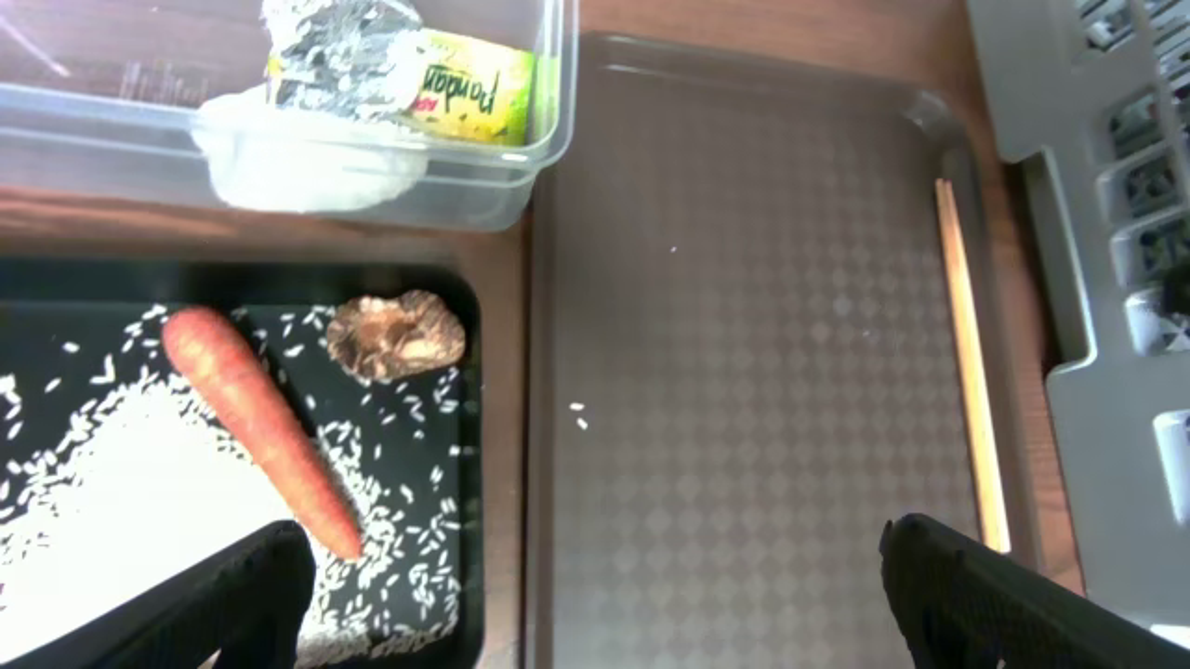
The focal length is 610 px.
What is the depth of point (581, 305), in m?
0.34
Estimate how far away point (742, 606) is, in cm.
31.6
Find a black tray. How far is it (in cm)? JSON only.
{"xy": [244, 281], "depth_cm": 28.5}
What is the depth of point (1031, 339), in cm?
40.3
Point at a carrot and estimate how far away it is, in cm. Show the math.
Position in the image: (261, 432)
Endpoints: (177, 313), (361, 541)
Size in pixels = √((361 - 177)² + (541 - 313)²) = 293 px
Physical size ≈ 13.1 cm
Distance from the camera = focal length × physical size / size in pixels = 610 × 13.1 / 293 = 27.3 cm
